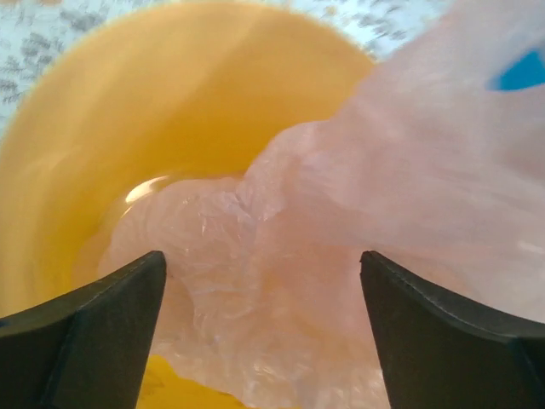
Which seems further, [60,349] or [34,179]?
[34,179]

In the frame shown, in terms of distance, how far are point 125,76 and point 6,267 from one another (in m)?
0.096

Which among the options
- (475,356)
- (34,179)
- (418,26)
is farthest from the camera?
(418,26)

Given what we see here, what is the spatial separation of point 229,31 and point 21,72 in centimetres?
27.9

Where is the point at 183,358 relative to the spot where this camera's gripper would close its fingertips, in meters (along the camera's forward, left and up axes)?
(-0.002, 0.033, -0.042)

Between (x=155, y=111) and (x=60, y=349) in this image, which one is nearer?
(x=60, y=349)

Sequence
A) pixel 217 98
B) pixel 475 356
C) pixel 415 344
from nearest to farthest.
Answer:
pixel 475 356 → pixel 415 344 → pixel 217 98

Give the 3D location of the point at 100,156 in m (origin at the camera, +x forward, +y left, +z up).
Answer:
(0.187, 0.089, 0.025)

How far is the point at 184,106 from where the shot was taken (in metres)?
0.214

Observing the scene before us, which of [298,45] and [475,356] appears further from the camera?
[298,45]

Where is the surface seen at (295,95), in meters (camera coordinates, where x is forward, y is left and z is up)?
(0.230, -0.015, 0.069)

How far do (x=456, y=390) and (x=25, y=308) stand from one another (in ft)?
0.525

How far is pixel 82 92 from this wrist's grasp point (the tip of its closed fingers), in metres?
0.103

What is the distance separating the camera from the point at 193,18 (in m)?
0.173

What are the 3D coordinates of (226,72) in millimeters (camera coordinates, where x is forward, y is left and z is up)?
(210, 26, 76)

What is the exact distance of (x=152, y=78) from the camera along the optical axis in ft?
0.603

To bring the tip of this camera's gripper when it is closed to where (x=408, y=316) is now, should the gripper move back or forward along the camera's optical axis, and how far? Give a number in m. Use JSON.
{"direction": "back", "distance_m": 0.049}

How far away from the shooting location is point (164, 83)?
0.192 meters

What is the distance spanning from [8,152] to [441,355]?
15.1cm

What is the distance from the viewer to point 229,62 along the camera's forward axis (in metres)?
0.205

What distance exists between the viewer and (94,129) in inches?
6.80

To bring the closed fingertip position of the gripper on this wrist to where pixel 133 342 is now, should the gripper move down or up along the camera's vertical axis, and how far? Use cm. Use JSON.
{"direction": "down", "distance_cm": 2.2}

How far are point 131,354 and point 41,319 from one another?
42 mm

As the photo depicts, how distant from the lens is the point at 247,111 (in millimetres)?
235

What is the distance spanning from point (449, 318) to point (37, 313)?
0.093m

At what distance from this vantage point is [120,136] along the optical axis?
19.3cm

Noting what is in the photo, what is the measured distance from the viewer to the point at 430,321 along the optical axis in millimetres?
87
